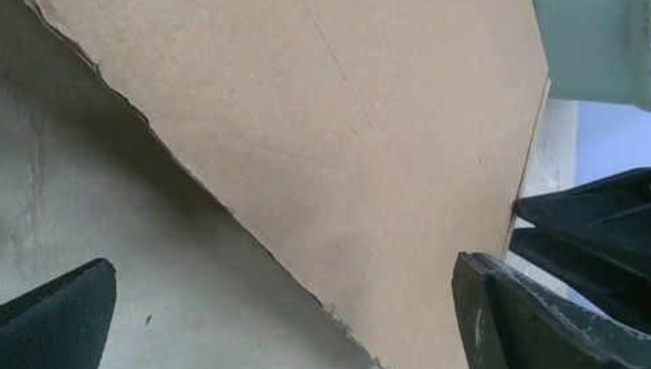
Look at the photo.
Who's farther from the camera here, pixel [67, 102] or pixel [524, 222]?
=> pixel [524, 222]
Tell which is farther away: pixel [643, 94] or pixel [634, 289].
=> pixel [643, 94]
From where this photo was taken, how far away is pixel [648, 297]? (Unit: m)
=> 0.303 m
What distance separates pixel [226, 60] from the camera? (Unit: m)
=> 0.132 m
